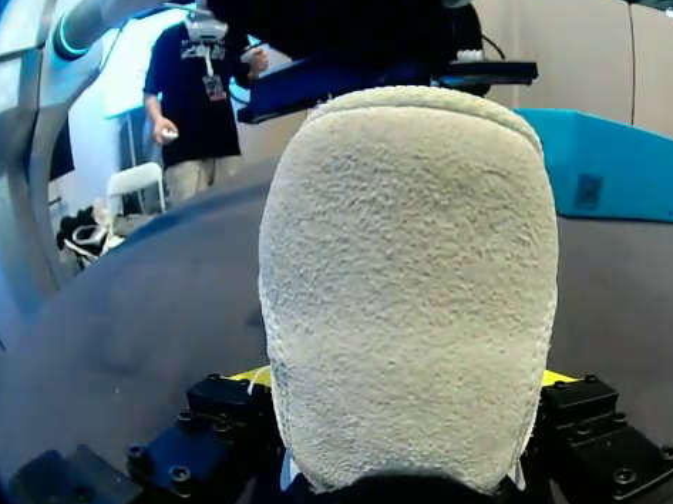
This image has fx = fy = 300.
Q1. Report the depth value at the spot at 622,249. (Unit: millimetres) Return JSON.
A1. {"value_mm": 211}

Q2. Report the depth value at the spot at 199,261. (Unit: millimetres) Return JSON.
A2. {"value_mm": 290}

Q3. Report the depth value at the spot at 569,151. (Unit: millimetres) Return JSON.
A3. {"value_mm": 274}

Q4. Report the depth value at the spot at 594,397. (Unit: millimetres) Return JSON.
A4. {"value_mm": 50}

